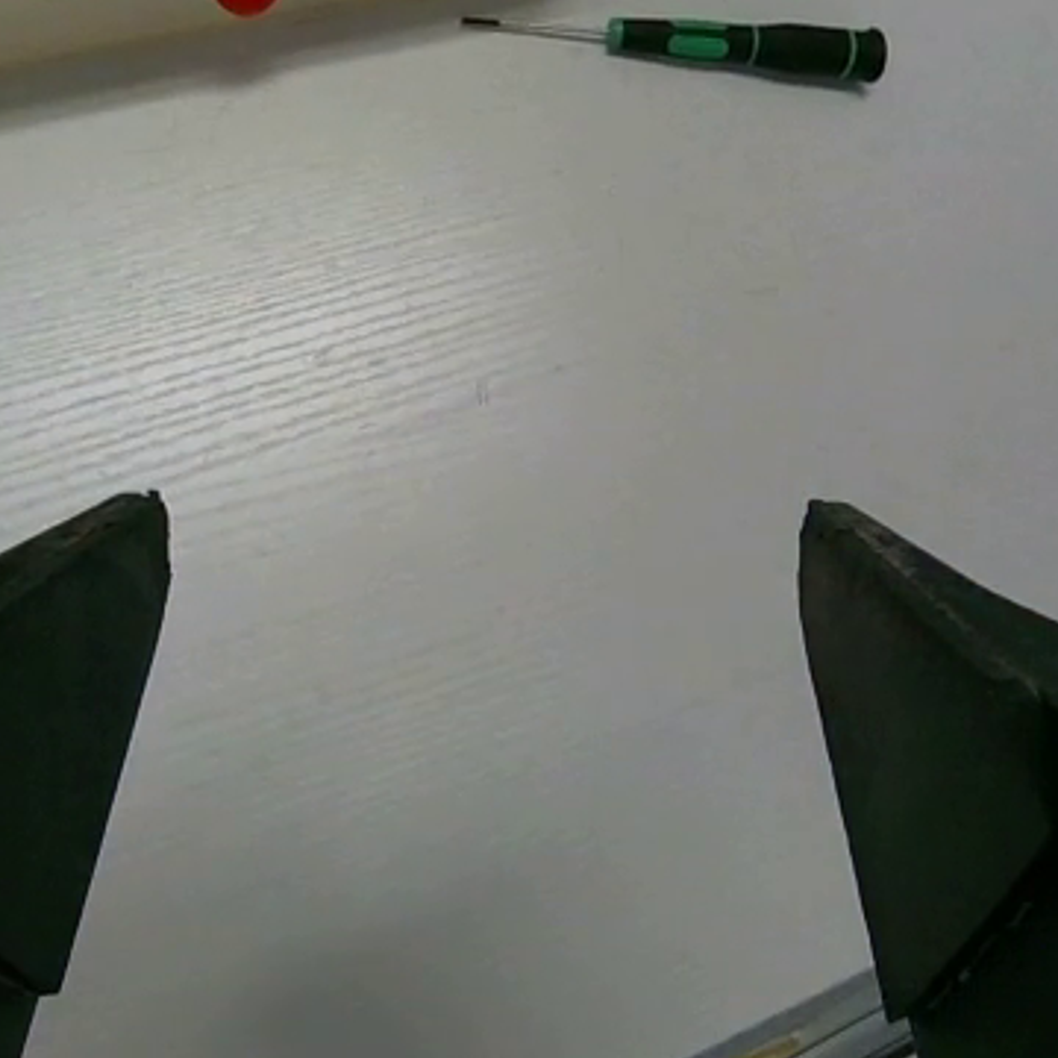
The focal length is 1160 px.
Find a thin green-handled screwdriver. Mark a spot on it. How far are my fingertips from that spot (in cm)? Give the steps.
Where the fingertips would meet: at (477, 526), depth ≈ 14.9 cm
Thin green-handled screwdriver: at (780, 48), depth ≈ 39.0 cm
Ahead = object depth - fingertip depth = 39.0 - 14.9 = 24.1 cm
Right of the fingertips ≈ 9.4 cm
Down from the fingertips ≈ -13.4 cm
Distance = √(ahead² + right² + down²) = √(24.1² + 9.4² + (-13.4)²) = 29.1 cm
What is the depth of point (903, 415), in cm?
38.8
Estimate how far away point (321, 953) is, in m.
0.309
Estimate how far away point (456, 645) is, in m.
0.335
